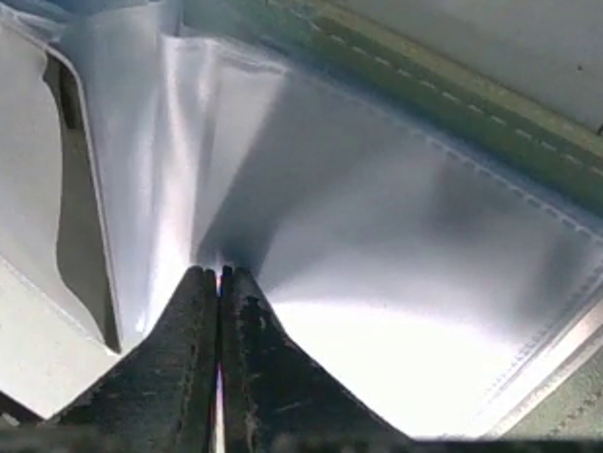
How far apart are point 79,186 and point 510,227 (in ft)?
0.22

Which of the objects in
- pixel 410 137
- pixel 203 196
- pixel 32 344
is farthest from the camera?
pixel 32 344

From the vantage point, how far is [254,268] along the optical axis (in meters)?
0.14

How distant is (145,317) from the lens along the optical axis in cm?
15.6

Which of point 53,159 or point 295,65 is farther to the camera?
point 53,159

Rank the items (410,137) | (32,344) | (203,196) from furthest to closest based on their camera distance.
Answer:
(32,344), (203,196), (410,137)

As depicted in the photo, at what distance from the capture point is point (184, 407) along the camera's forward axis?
0.09m

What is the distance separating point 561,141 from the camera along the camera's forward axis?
3.80 inches

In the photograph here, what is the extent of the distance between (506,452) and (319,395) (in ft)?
0.18

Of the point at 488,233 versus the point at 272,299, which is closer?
the point at 488,233

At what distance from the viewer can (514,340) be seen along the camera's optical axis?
119mm

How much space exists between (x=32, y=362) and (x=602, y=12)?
0.698 ft

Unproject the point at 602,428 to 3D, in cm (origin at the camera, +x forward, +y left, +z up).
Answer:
(13.0, -4.4, -3.0)

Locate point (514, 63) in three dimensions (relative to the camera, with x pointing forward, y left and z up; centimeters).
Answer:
(9.5, -2.3, 1.8)

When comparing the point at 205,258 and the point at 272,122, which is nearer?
the point at 272,122

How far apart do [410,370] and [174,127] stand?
0.05 m

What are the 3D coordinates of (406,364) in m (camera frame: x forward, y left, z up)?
(0.135, -0.016, -0.021)

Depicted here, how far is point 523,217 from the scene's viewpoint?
10.2cm

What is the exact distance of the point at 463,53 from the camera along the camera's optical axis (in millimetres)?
98

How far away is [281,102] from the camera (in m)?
0.11

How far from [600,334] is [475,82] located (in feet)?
0.12

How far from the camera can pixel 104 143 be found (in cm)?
12.1
